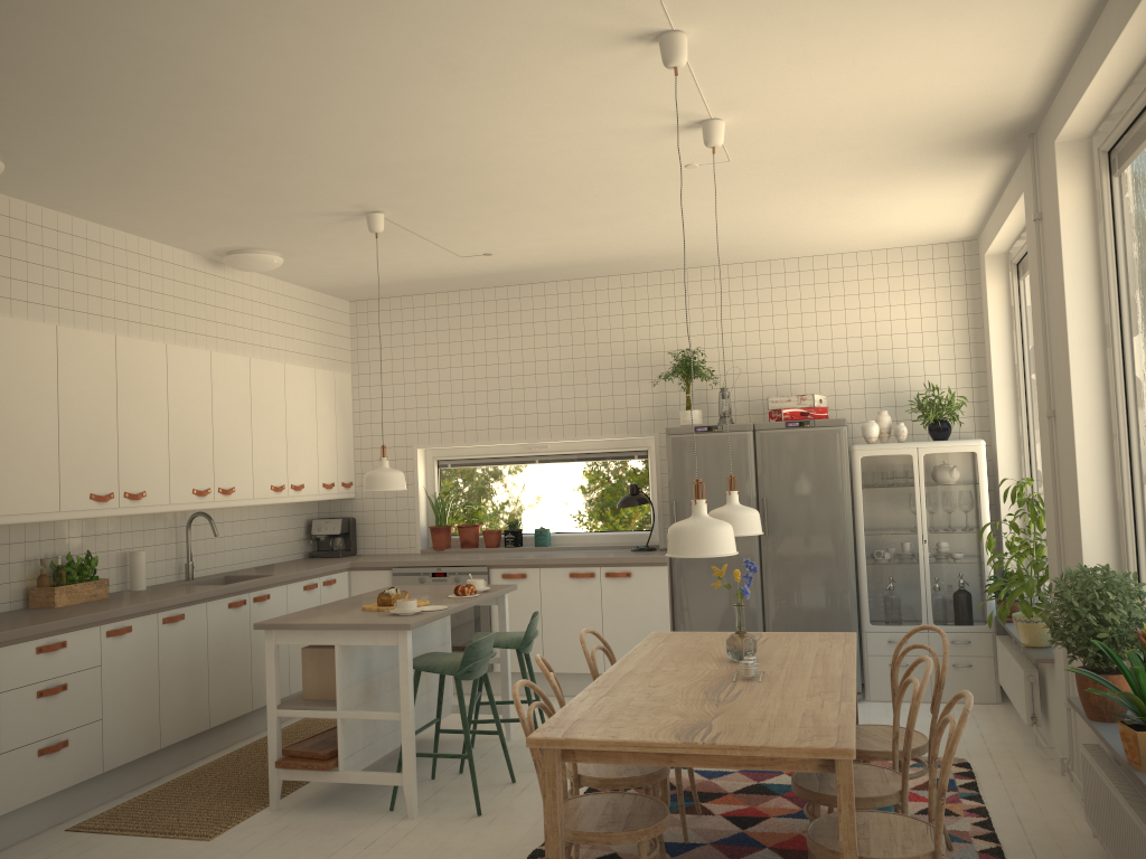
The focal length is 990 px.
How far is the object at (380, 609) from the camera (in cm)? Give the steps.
Edge pixels: (361, 608), (429, 605)
Physical size ~ 33.8 cm
Size in pixels = sqrt((429 - 361)**2 + (608 - 605)**2) = 68 px
Distance = focal length * physical size / size in pixels = 990 * 33.8 / 68 = 492.1 cm
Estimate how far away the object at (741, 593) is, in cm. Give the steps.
Edge pixels: (744, 558), (748, 663)
Physical size ~ 39.8 cm
Size in pixels = sqrt((748 - 744)**2 + (663 - 558)**2) = 105 px
Distance = focal length * physical size / size in pixels = 990 * 39.8 / 105 = 375.3 cm
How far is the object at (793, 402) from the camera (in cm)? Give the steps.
Edge pixels: (767, 403), (826, 400)
Physical size ~ 39.1 cm
Size in pixels = sqrt((826 - 767)**2 + (403 - 400)**2) = 59 px
Distance = focal length * physical size / size in pixels = 990 * 39.1 / 59 = 656.1 cm
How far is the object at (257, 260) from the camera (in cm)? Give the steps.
Edge pixels: (223, 260), (283, 260)
Physical size ~ 36.9 cm
Size in pixels = 283 - 223 = 60 px
Distance = focal length * physical size / size in pixels = 990 * 36.9 / 60 = 608.9 cm
